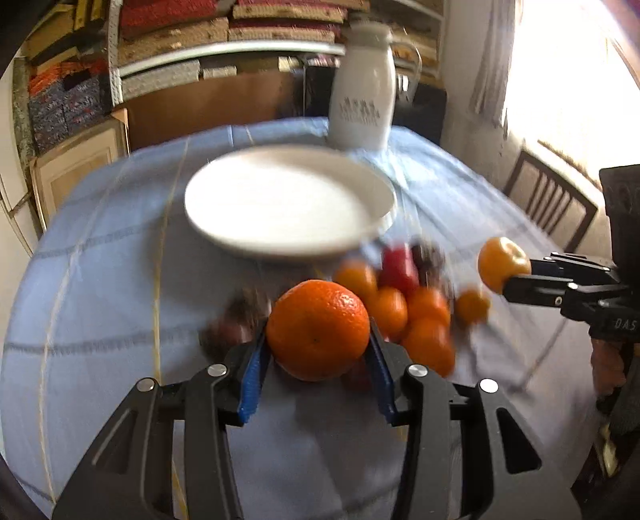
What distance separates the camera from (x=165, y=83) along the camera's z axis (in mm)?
745

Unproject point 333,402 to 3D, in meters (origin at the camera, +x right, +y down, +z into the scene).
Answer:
(0.011, 0.094, 0.147)

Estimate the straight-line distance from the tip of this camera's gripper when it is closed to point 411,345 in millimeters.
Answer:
65

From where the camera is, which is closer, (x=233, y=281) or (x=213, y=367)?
(x=213, y=367)

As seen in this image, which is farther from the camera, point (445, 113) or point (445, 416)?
point (445, 113)

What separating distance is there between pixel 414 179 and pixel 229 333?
15.89 inches

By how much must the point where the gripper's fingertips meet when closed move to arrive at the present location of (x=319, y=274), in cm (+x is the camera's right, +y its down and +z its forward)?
(0.3, -2.5, 9.8)

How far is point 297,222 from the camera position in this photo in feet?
0.885

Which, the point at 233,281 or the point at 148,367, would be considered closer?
the point at 148,367

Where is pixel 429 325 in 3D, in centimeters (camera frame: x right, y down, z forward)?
(7.9, 4.3, 15.6)

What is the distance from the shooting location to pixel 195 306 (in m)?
0.193

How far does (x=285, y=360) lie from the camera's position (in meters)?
0.091

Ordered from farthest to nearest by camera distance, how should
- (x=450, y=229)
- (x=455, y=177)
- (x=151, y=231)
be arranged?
(x=455, y=177), (x=450, y=229), (x=151, y=231)

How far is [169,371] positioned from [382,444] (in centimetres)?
16.0

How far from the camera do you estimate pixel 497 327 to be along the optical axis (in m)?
0.191

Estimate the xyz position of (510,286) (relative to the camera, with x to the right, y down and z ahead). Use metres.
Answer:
(0.117, 0.014, 0.115)

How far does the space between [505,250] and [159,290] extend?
281 millimetres

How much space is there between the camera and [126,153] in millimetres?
781

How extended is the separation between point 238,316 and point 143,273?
0.136 meters

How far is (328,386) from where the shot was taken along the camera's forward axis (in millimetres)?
155

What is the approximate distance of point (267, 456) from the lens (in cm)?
11.6

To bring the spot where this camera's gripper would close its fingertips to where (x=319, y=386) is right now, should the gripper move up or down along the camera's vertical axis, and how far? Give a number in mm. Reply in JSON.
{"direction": "down", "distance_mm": 50}

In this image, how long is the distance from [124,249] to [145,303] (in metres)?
0.101

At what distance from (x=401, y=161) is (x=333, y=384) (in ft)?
1.530

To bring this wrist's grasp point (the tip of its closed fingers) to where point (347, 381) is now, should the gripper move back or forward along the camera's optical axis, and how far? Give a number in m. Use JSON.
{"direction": "forward", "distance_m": 0.027}

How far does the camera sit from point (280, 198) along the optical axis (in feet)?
1.002

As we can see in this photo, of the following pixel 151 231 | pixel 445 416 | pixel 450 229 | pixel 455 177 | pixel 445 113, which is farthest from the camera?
pixel 445 113
